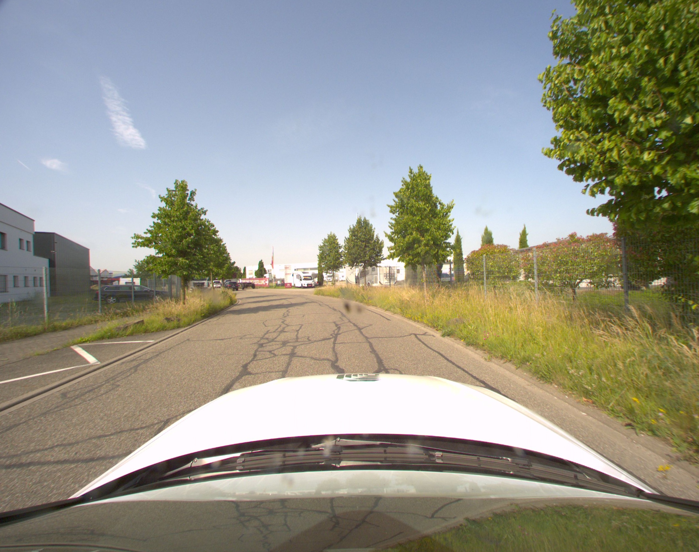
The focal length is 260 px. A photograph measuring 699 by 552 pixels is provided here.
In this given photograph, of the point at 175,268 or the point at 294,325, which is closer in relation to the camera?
the point at 294,325

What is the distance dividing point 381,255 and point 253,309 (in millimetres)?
9244

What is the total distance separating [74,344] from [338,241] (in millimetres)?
20056

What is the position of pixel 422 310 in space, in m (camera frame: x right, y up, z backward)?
(2.28, -1.18, -8.69)

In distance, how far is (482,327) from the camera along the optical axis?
18.4ft

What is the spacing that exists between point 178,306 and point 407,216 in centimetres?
1005

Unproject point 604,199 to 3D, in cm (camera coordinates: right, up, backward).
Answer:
(299, 88, -312)

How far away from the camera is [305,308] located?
12284 millimetres

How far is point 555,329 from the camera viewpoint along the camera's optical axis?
4669mm

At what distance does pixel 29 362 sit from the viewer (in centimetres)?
518

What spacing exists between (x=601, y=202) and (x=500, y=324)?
3.06 meters

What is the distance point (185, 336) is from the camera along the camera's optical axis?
7343mm

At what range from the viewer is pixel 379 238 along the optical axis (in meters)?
18.5

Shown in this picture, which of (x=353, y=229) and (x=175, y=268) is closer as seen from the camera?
(x=175, y=268)

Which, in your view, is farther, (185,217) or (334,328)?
(185,217)

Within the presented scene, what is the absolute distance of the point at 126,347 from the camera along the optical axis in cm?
624

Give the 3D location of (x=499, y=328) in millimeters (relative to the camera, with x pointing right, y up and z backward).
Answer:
(3053, -1130, -5525)

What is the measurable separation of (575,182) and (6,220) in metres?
41.1

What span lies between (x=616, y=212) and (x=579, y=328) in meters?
2.67

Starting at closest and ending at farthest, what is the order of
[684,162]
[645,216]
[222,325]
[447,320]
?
[684,162] → [645,216] → [447,320] → [222,325]

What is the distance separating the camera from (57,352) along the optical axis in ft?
19.3

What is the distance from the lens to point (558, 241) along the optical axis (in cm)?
851

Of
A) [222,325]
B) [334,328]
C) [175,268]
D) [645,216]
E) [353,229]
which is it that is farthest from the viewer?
[353,229]
